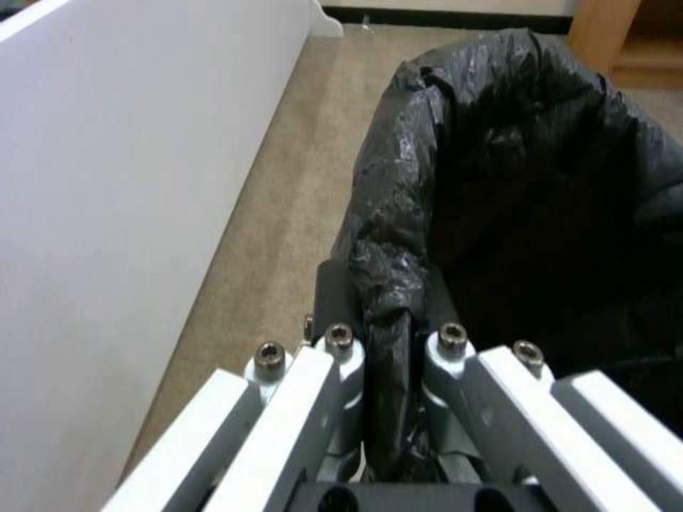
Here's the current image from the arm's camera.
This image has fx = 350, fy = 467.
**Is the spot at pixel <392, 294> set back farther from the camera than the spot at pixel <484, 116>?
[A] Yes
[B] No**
B

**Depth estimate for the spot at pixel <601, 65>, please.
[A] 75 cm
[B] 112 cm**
B

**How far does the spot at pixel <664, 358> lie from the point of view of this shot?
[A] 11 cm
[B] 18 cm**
B

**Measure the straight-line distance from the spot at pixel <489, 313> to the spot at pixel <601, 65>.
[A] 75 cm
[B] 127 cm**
B

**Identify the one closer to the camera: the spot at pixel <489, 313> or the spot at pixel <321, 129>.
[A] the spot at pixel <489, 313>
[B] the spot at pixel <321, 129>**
A

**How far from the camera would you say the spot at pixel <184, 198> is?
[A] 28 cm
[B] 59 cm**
B

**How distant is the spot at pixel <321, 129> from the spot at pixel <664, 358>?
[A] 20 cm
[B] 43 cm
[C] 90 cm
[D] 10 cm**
C

